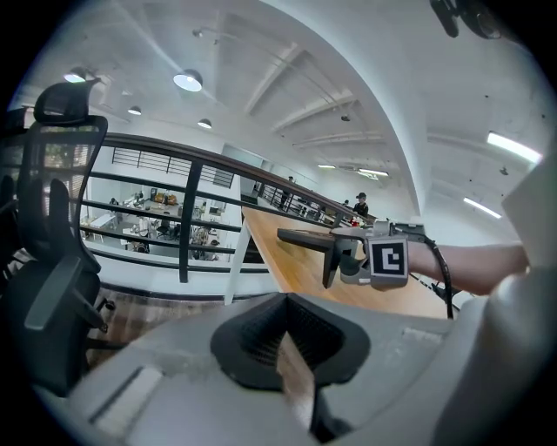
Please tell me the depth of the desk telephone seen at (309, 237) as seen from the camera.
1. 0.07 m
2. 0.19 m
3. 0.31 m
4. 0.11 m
3
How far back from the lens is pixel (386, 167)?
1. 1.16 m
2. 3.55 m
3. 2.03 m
2
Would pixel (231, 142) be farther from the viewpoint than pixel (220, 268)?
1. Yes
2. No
1
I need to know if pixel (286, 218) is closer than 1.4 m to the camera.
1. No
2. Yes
2
